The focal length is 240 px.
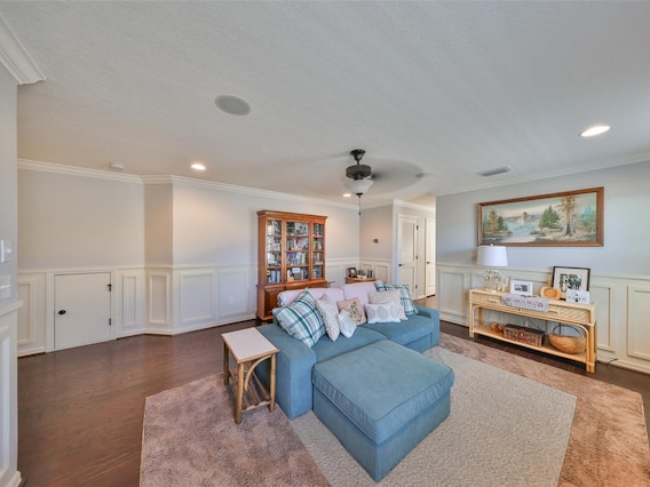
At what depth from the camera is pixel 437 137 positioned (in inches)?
87.4

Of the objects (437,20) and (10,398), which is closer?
(437,20)

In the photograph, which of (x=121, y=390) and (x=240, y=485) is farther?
(x=121, y=390)

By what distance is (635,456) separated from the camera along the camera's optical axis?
1549 mm

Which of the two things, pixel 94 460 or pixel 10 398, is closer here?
pixel 10 398

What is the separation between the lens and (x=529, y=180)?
131 inches

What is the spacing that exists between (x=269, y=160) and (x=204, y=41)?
1.67 m

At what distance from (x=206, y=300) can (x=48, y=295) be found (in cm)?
180

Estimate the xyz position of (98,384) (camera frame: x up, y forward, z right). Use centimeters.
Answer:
(-140, 246, -223)

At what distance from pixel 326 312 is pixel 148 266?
3051 millimetres

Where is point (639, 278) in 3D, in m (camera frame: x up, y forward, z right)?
(-0.38, 2.58, 3.46)

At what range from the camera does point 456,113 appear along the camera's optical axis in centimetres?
181

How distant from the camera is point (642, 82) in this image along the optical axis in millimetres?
1434

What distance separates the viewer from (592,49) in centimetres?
120

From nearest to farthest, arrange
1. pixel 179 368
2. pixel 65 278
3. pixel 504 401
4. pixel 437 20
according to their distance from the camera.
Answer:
pixel 437 20 < pixel 504 401 < pixel 179 368 < pixel 65 278

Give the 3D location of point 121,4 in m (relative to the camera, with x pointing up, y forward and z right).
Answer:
(1.00, 1.04, -0.85)

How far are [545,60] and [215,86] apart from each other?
1.89 meters

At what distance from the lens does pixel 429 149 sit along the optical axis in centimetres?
248

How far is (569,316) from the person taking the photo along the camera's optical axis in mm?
2723

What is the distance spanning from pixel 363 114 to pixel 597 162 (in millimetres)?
3063

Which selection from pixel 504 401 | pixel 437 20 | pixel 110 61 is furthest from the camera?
pixel 504 401

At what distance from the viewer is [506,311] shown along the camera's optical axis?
322 cm

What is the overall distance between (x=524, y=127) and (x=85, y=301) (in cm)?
543
